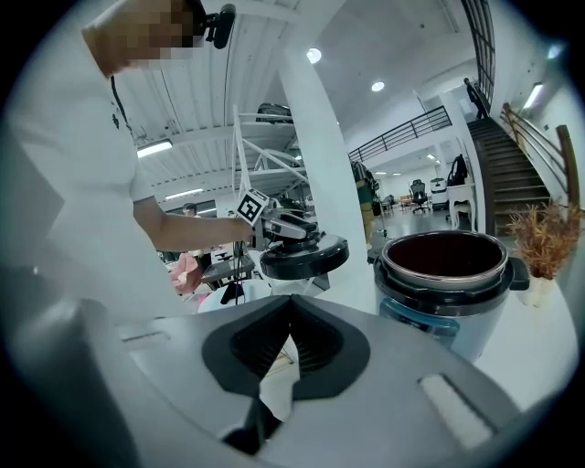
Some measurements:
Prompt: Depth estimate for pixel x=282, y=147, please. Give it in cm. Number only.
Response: 144.1

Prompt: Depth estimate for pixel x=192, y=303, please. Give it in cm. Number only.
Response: 189.5

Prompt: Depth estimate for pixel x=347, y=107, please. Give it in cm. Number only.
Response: 481.0

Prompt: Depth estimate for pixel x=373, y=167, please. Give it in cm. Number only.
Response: 576.8

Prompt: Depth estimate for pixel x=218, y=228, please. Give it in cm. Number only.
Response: 34.8

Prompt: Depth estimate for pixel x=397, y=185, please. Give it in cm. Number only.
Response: 577.7

